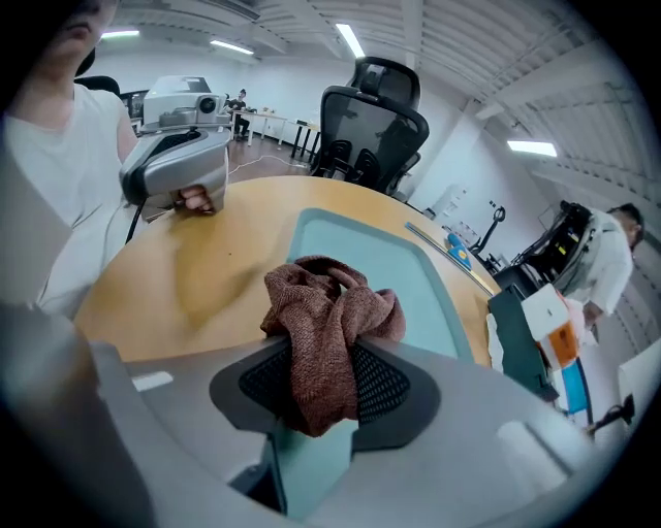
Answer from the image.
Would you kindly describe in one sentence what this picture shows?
A gripper holds a crumpled brown cloth over a pale green tray on a wooden table, in a white-walled room with office chairs and a few people.

I need the depth offset of pixel (368, 169) relative to pixel (187, 308), please. (Unit: cm) Number only.
60.2

Which of pixel (365, 192) and the crumpled brown knitted cloth at pixel (325, 330) is at the greater distance from the camera?
pixel (365, 192)

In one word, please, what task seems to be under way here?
Grasping

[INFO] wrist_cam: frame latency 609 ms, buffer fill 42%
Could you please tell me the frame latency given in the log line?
609 ms

What distance is pixel (288, 215) from the camera at? (Unit: cm) Number only.
22.6

How far off is pixel (345, 222) from whoever took this picture? (Unit: cm) Number only.
24.9

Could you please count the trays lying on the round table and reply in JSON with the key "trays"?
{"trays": 1}

